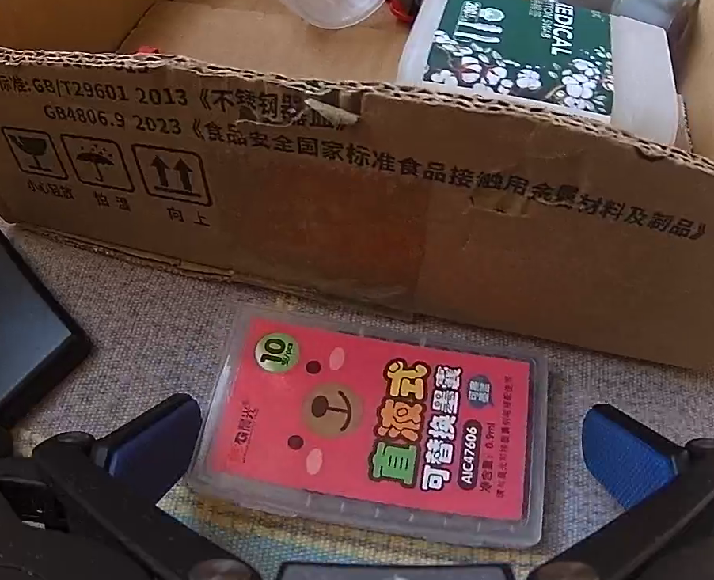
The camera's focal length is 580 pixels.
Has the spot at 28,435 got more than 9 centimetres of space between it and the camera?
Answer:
yes
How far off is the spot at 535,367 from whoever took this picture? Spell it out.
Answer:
seventeen centimetres
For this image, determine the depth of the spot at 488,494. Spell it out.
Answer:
fourteen centimetres
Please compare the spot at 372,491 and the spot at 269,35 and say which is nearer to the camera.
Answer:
the spot at 372,491
